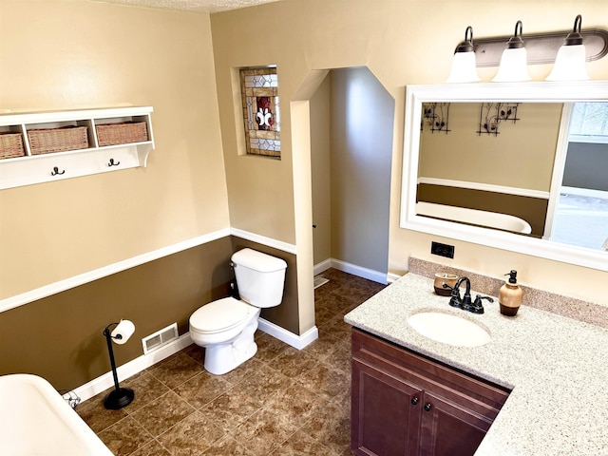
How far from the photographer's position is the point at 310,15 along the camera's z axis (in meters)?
2.54

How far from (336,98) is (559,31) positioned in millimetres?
2625

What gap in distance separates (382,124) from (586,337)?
2.58 meters

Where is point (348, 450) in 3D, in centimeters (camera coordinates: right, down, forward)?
(26, 131, 245)

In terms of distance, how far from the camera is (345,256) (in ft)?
15.5

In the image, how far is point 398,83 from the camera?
89.0 inches

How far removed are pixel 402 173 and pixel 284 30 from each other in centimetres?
122

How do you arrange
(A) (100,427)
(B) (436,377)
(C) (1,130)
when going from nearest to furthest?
(B) (436,377), (C) (1,130), (A) (100,427)

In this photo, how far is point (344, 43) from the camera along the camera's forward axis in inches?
95.7

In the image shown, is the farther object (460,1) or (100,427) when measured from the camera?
(100,427)

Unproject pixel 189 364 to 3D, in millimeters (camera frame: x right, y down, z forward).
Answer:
(-899, 1070, 3277)

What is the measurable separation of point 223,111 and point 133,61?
2.42 feet

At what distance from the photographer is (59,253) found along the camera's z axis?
2.62 m

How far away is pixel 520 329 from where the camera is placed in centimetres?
195

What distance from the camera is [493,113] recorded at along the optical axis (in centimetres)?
212

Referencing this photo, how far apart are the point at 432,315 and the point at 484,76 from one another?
3.94ft

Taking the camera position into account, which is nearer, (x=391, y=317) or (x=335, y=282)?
(x=391, y=317)

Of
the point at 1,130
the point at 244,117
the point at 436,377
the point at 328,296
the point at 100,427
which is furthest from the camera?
the point at 328,296

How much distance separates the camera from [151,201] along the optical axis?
3012 mm

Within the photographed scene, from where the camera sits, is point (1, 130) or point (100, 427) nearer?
point (1, 130)

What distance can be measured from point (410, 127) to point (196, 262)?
202 centimetres

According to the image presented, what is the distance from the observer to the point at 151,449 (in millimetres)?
2516

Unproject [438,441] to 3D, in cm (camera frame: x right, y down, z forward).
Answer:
(62, 98, 191)
